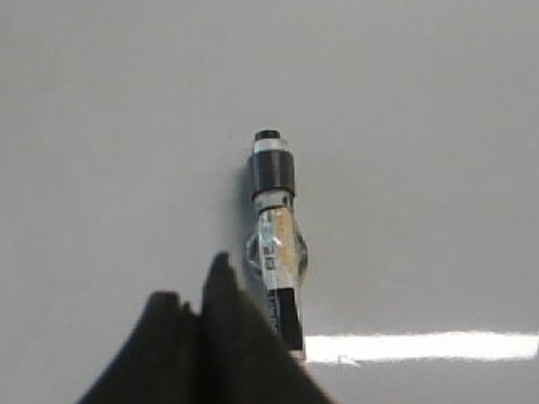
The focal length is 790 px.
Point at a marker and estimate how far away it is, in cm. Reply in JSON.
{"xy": [275, 250], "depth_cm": 37.2}
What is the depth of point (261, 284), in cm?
38.3
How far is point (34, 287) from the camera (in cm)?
39.4
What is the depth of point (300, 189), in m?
0.404
